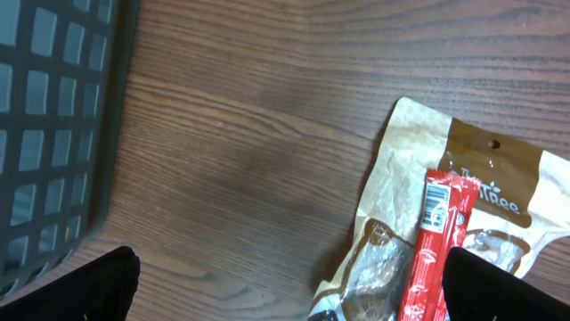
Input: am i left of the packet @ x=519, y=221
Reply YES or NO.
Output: YES
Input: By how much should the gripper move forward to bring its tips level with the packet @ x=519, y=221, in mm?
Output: 94 mm
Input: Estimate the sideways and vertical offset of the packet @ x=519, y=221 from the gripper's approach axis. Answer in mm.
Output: right by 167 mm / down by 56 mm
